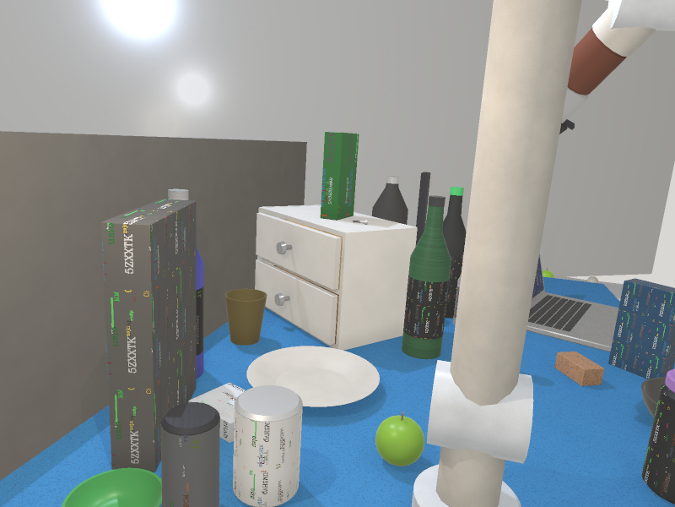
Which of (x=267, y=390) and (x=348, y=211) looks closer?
(x=267, y=390)

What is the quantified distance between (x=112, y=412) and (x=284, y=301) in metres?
0.54

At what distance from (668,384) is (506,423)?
0.859 ft

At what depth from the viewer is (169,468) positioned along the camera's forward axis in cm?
45.6

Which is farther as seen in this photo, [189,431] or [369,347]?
[369,347]

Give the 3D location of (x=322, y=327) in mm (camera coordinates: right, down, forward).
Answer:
(-28, 142, 972)

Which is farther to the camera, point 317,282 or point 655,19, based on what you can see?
point 317,282

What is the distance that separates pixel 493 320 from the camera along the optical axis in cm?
44.7

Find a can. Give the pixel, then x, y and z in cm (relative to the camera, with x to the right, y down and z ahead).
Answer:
(267, 445), at (-7.3, 19.9, 52.3)

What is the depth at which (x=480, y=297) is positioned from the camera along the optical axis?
1.465ft

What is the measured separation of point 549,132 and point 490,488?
34.4 cm

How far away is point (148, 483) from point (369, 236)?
55.4 centimetres

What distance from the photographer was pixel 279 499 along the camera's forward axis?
1.782 ft

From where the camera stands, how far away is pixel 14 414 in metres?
0.70

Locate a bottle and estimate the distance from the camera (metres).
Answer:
(428, 288), 0.917 metres

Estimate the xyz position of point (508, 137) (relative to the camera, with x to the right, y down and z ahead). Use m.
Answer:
(0.135, -0.092, 0.400)

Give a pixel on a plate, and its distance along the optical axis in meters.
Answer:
(316,374), 0.850 meters

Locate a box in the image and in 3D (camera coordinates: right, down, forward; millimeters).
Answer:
(148, 324), at (-205, 77, 549)

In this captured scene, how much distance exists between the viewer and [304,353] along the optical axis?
2.950ft

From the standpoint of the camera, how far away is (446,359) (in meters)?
0.95

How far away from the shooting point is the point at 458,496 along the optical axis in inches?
19.85
